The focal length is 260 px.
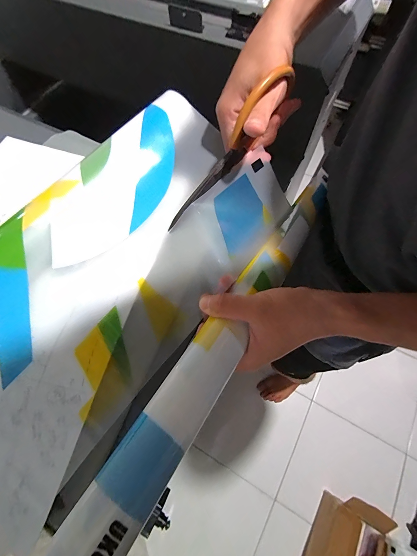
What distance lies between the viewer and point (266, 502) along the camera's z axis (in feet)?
3.214

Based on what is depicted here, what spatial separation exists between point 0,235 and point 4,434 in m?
0.194

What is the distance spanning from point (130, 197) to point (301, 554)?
50.01 inches

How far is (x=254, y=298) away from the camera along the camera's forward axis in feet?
0.778

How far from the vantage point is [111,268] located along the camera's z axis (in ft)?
0.955

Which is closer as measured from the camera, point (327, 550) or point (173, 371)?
point (173, 371)

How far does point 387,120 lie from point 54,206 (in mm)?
337

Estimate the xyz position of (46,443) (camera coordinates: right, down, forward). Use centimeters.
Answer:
(-15.1, 15.4, 24.2)

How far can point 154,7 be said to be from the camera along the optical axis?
42.8 centimetres

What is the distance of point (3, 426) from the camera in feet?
0.818

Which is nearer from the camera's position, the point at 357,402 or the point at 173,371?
the point at 173,371

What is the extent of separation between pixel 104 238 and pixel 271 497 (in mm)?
1167

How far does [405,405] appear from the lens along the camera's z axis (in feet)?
3.466

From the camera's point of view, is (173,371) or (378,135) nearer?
(173,371)

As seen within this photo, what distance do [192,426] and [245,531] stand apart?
1121 millimetres

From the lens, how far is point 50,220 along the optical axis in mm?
277

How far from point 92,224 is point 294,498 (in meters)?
1.191

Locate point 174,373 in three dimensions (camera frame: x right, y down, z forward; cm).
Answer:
(-2.9, 8.2, 22.2)

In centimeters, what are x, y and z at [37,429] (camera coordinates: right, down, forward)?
(-16.1, 14.3, 24.6)

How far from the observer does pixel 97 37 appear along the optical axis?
462mm

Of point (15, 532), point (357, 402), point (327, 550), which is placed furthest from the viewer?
point (357, 402)

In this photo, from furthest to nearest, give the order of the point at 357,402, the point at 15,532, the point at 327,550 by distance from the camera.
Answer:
the point at 357,402
the point at 327,550
the point at 15,532

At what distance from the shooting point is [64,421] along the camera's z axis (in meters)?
0.245
